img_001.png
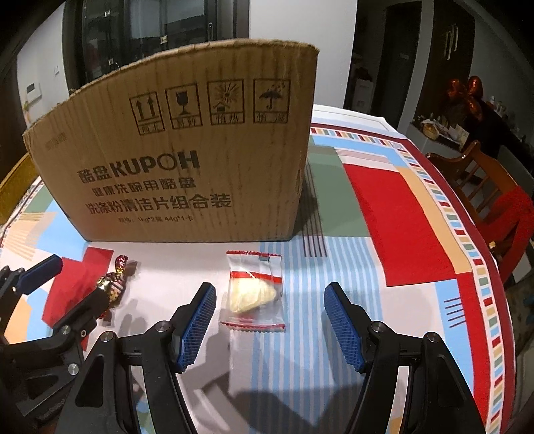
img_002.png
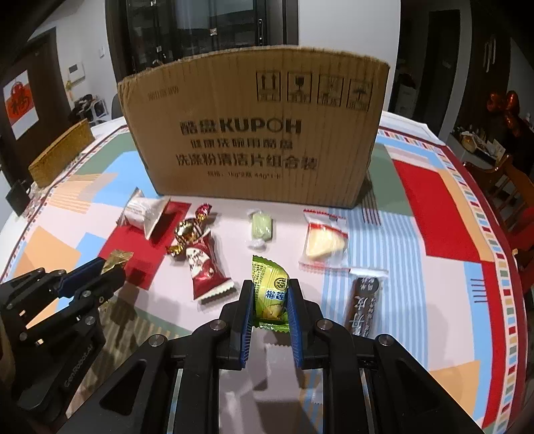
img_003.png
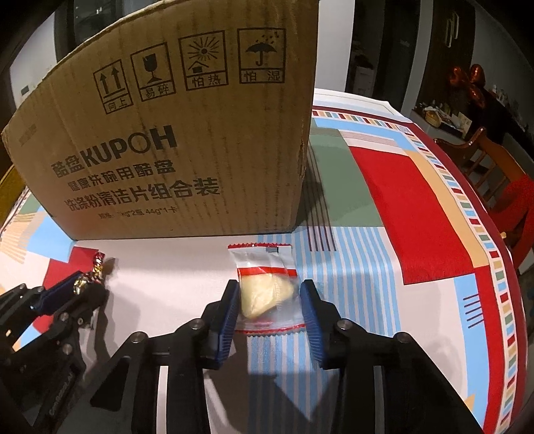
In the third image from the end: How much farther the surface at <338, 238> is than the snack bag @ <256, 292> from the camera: 4.5 cm.
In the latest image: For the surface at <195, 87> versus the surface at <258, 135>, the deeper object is the surface at <258, 135>.
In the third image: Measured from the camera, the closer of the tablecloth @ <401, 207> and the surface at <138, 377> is the surface at <138, 377>.
